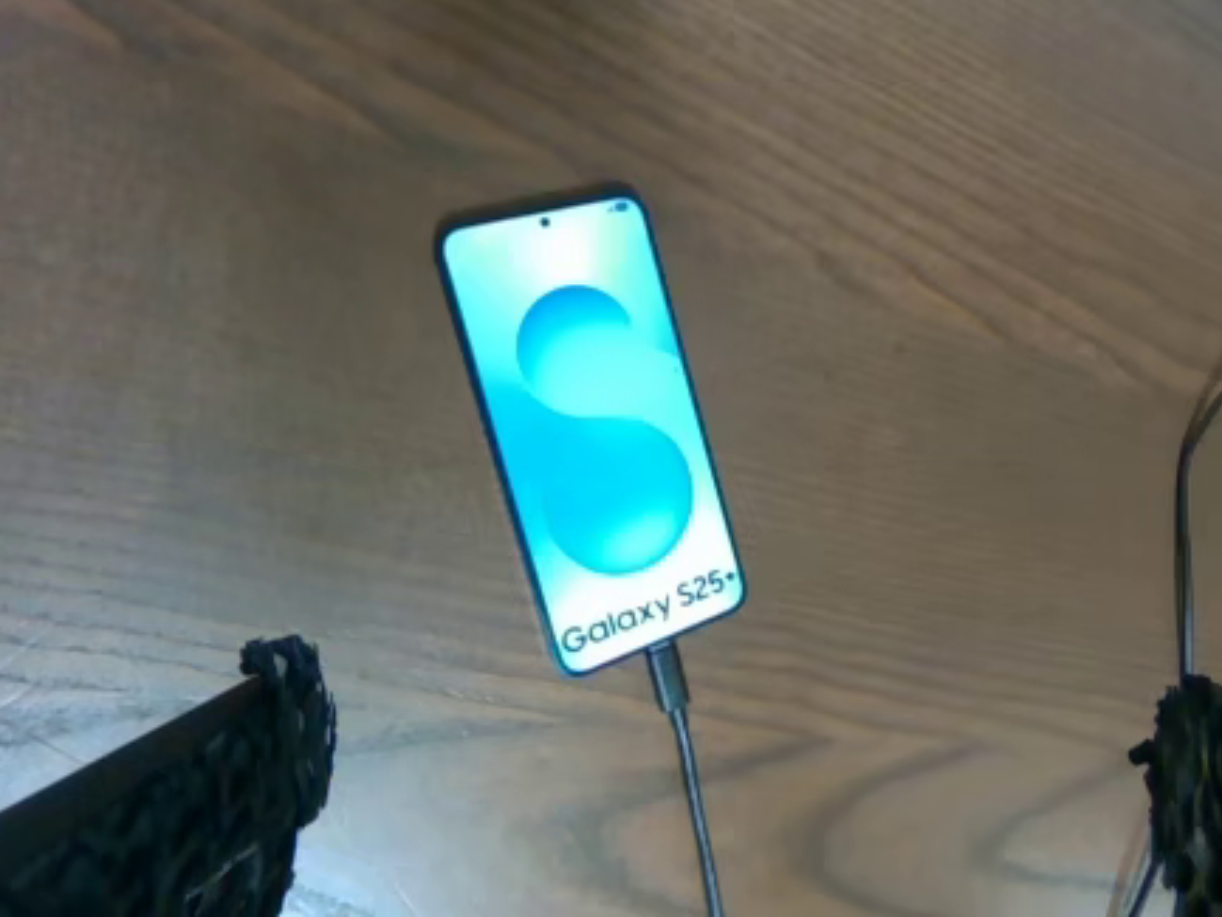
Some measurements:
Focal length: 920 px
Query: Determine the physical width of the phone. (in centimetres)
Result: approx. 7.2 cm
Query: Tell me the distance from the viewpoint to the phone. (in centimetres)
Result: approx. 30.8 cm
Query: Tell me how long the phone is, end to end. (in centimetres)
Result: approx. 16.1 cm
